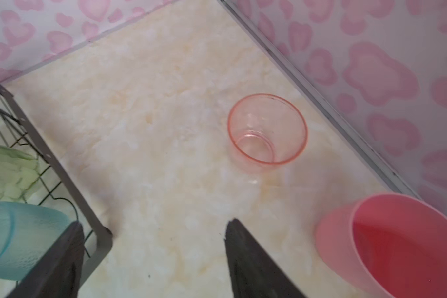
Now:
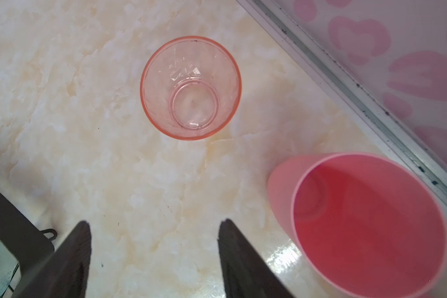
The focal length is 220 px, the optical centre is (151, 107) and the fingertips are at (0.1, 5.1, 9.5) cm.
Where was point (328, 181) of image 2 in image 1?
[372, 241]
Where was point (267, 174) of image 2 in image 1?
[315, 225]
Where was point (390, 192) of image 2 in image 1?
[431, 240]
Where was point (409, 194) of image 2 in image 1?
out of view
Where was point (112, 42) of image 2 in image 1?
[189, 92]
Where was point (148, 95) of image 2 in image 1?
[229, 129]
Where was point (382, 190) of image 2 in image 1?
[424, 240]
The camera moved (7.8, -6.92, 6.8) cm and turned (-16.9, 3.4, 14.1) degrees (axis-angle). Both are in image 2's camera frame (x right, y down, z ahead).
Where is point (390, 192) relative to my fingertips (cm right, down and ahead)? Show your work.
In image 1: (431, 240)
Lens distortion: small
Without the rotation = (431, 240) rotated by (16.9, -3.4, -14.1) degrees = (393, 100)
Disparity in y = 100 - 192 = -92 px
Pixels from centre = 100 - 107 = -7 px
Depth = (focal length × move down - pixels from centre × move ahead) / disparity = (220 × (-6.92) - (-7) × 6.8) / (-92) = (-1522.4 - (-47.6)) / (-92) = -1474.8 / (-92) = 16.0 cm
Right of the camera ≈ 17.5 cm
Down from the camera ≈ 5.8 cm
Offset = (right, down, depth) - fingertips = (17.5, 5.8, 16.0) - (0.1, 5.1, 9.5) = (17.4, 0.7, 6.5) cm
Would closing now pinch that exact spot? no
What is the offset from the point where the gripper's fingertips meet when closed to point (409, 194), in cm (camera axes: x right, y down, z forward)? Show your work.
In image 1: out of view, so can't triangulate
Depth ≈ 13.7 cm
Right of the camera ≈ 16.1 cm
Down from the camera ≈ 5.0 cm
Offset = (right, down, depth) - fingertips = (16.1, 5.0, 13.7) - (0.1, 5.1, 9.5) = (16.0, -0.1, 4.2) cm
Would closing now pinch that exact spot? no
